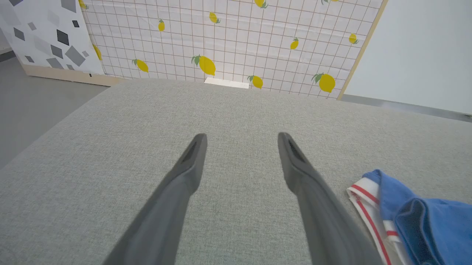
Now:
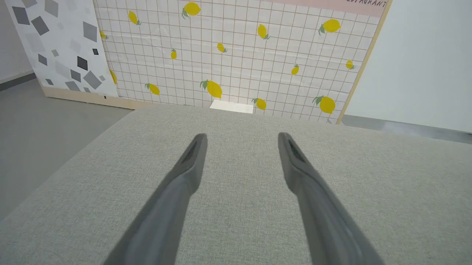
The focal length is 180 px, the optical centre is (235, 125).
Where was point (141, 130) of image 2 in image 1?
[120, 105]
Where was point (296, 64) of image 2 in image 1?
[296, 38]
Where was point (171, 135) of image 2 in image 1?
[153, 110]
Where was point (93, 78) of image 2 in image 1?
[75, 54]
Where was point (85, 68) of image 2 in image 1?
[66, 43]
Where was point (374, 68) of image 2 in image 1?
[378, 44]
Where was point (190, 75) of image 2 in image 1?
[180, 49]
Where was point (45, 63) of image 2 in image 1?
[22, 38]
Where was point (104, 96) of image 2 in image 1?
[90, 74]
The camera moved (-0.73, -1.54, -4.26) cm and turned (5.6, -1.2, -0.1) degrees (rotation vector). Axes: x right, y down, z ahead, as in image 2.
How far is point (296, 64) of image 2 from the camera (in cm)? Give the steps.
Same point in image 1: (296, 38)
Lens distortion: small
Corrected for the turn = (296, 38) rotated by (-5.6, 1.2, 0.1) degrees = (298, 58)
Parallax in y = 58 − 64 = -6 px, too small to triangulate
Estimated depth ≈ 83.9 cm
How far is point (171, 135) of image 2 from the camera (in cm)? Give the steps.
Same point in image 1: (153, 110)
Lens distortion: small
Corrected for the turn = (153, 110) rotated by (-5.6, 1.2, 0.1) degrees = (158, 128)
Parallax in x = 158 − 171 = -13 px
Pixels from centre = 158 − 235 = -77 px
Depth = (focal length × move right − pixels from centre × move ahead) / parallax = (180 × (-0.73) − (-77) × (-4.26)) / (-13) = (-131.4 − 328.02) / (-13) = -459.42 / (-13) = 35.3 cm
